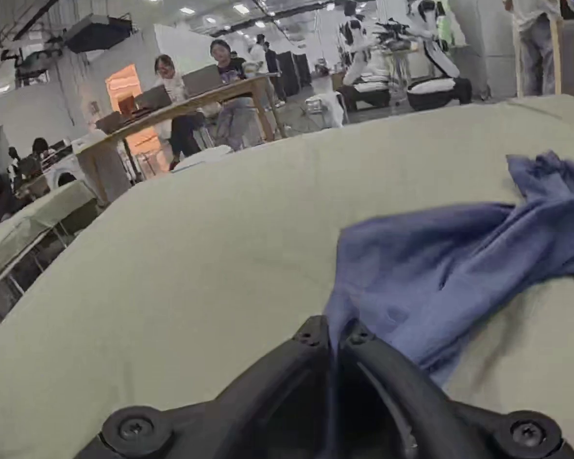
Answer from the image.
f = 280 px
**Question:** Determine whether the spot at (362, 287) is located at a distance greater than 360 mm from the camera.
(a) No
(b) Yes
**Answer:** a

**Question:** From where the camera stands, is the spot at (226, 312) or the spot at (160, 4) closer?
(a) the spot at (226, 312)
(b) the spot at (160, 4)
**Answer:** a

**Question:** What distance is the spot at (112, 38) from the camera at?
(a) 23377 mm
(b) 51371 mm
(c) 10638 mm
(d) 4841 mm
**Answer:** d

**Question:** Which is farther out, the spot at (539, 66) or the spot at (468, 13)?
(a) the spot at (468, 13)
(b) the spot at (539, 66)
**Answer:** a

